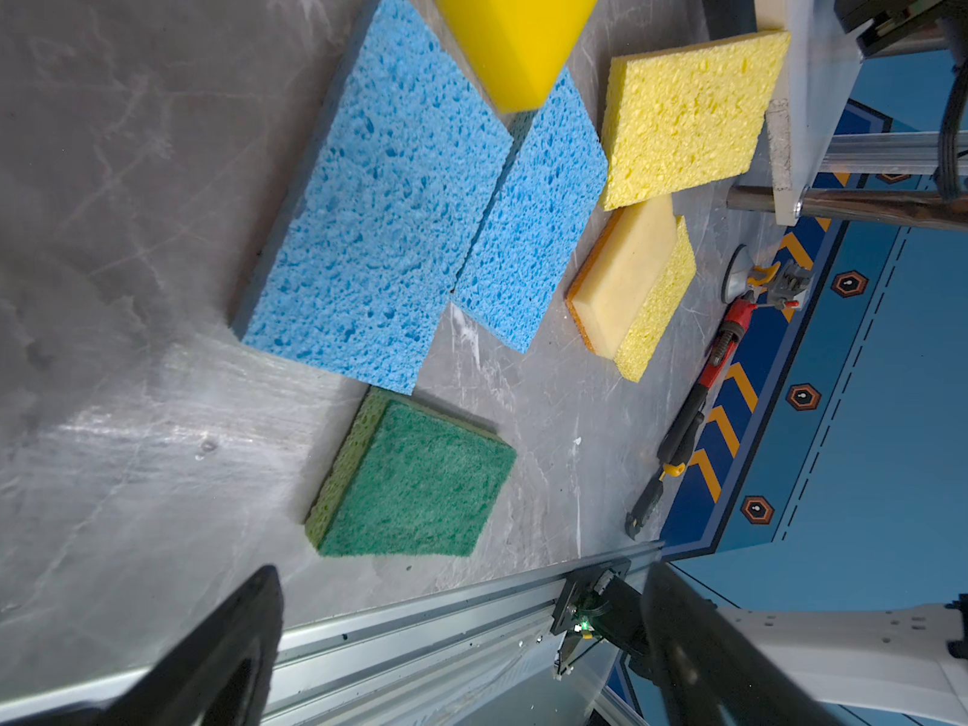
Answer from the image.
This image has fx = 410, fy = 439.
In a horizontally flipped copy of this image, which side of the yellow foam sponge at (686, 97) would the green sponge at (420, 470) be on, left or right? Right
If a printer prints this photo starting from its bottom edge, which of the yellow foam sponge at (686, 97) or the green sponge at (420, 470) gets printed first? The green sponge
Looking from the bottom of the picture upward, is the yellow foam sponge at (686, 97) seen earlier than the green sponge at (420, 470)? No
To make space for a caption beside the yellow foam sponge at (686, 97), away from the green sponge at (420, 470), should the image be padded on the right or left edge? Right
